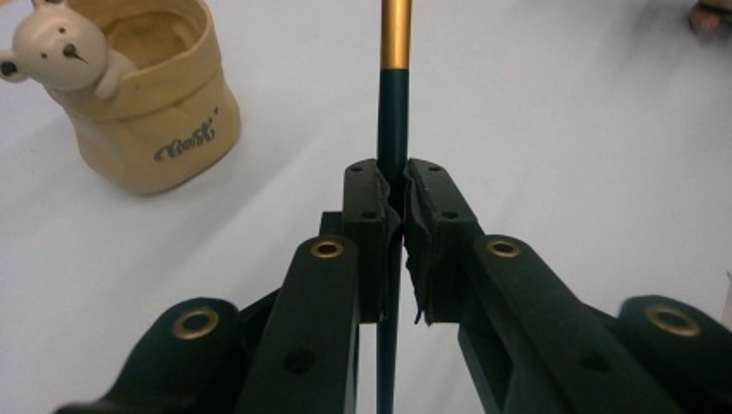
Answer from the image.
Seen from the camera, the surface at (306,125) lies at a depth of 244 millimetres.
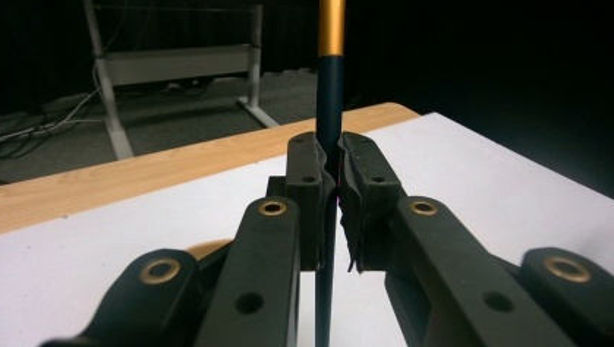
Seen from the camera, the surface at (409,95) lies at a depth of 1162 millimetres.
